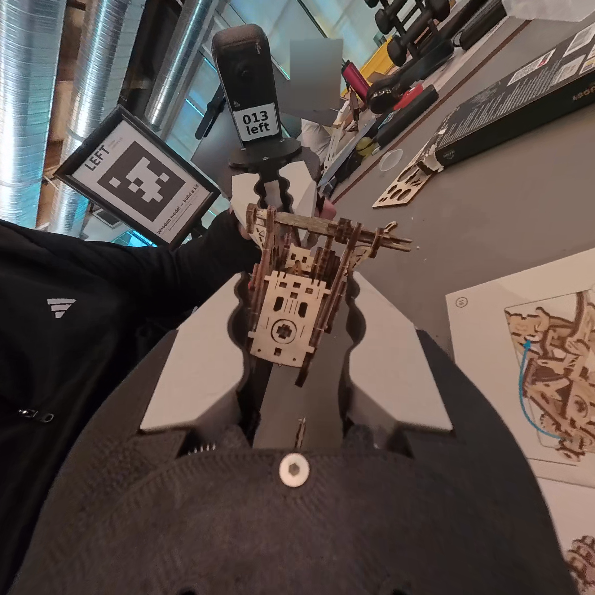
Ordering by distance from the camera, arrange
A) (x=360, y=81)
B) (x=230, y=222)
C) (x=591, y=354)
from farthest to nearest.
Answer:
(x=360, y=81), (x=230, y=222), (x=591, y=354)

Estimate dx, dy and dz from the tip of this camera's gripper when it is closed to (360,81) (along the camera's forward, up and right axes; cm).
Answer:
(103.1, 100.7, 30.0)

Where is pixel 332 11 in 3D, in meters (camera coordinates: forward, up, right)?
(3.568, 4.081, 0.494)

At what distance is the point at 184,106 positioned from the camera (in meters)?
4.517

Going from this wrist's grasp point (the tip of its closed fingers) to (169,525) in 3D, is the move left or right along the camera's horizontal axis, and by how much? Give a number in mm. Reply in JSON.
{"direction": "left", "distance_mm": 22}

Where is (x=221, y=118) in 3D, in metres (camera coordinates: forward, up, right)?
(3.332, 2.385, -1.020)

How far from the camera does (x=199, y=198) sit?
2.443 feet

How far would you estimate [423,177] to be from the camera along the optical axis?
1.078 feet

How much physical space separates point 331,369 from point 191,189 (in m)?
0.719

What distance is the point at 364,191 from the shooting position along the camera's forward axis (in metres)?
0.490

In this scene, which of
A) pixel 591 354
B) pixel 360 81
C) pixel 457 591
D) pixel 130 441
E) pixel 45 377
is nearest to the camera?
pixel 457 591

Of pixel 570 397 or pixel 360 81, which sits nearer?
pixel 570 397

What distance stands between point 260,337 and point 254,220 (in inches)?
2.66

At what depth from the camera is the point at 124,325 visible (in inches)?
12.50

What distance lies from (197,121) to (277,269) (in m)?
5.818

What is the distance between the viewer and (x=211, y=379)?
72 mm

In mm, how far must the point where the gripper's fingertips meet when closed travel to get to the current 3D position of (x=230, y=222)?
236

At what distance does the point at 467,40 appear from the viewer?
526mm

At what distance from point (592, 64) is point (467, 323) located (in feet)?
0.739

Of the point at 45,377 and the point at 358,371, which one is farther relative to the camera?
the point at 45,377

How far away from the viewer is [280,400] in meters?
0.264

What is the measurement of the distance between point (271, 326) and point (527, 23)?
0.635m

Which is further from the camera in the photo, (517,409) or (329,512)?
(517,409)

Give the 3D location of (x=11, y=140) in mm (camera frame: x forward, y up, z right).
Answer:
(2397, 1507, -2741)

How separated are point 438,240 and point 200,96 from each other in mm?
5689

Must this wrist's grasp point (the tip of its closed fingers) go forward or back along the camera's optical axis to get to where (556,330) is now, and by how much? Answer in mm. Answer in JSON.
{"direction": "back", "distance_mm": 46}

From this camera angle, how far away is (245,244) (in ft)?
1.171
